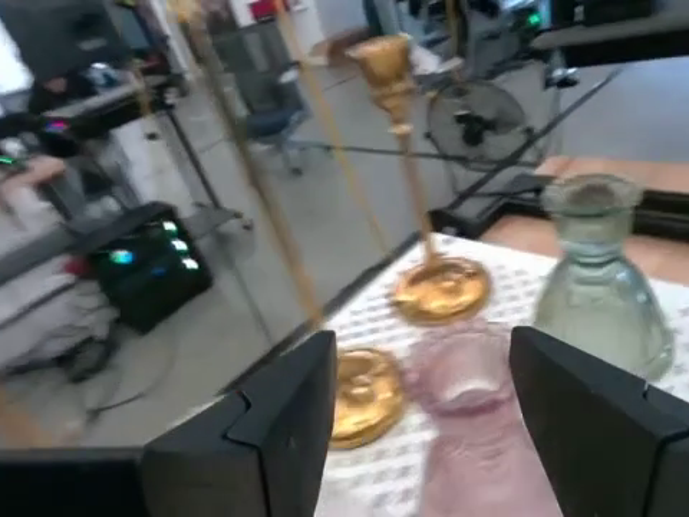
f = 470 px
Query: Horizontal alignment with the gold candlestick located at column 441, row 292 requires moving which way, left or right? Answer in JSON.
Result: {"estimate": "right"}
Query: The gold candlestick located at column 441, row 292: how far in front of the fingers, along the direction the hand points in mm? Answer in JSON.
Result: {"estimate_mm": 174}
